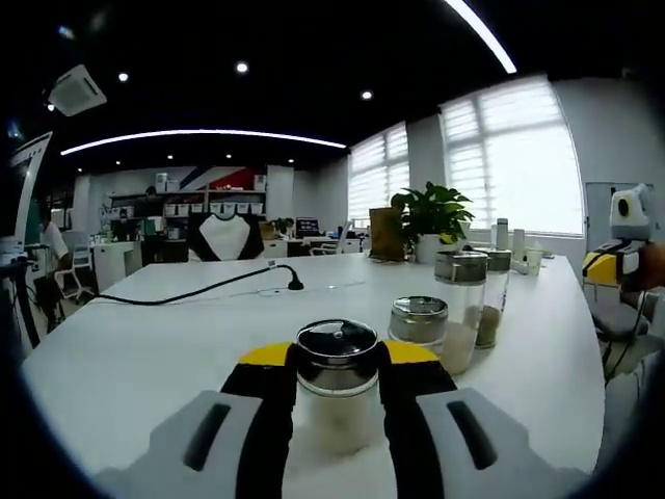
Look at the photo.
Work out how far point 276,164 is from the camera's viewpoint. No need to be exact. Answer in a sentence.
The depth of point 276,164 is 501 cm.
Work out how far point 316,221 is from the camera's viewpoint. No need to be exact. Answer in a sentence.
The depth of point 316,221 is 353 cm.
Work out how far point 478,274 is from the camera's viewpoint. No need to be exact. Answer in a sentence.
The depth of point 478,274 is 16 cm.
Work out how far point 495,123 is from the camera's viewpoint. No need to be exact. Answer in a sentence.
The depth of point 495,123 is 172 cm.
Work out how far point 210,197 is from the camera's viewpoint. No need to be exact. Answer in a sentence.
The depth of point 210,197 is 419 cm.
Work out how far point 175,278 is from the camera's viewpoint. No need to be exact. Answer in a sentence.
The depth of point 175,278 is 53 cm.
